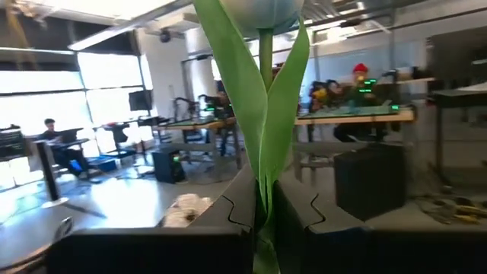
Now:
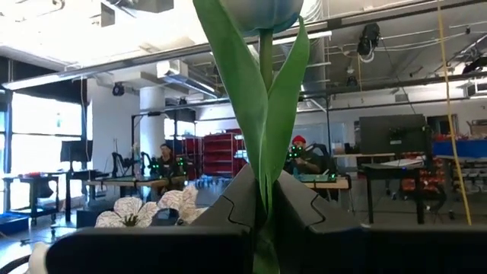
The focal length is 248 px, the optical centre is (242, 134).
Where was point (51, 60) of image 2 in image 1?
[101, 15]
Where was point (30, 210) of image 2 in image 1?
[116, 153]
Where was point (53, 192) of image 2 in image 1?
[129, 138]
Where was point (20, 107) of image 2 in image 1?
[87, 65]
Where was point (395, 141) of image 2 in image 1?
[479, 60]
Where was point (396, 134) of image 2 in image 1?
[482, 51]
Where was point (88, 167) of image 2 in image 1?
[152, 115]
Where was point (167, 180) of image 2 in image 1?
[223, 121]
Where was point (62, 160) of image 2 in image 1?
[131, 109]
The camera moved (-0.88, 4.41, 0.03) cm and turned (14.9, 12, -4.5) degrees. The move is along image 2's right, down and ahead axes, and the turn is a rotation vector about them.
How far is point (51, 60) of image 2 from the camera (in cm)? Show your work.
Same point in image 1: (101, 15)
Lens distortion: small
Corrected for the turn = (101, 15) rotated by (-14.9, -12, 4.5) degrees = (49, 63)
Parallax in y = 63 - 60 = 3 px, too small to triangulate
Depth by eye ≈ 402.0 cm
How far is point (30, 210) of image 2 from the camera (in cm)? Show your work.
Same point in image 1: (116, 153)
Lens distortion: small
Corrected for the turn = (116, 153) rotated by (-14.9, -12, 4.5) degrees = (27, 214)
Parallax in y = 214 - 210 = 4 px, too small to triangulate
Depth by eye ≈ 376.5 cm
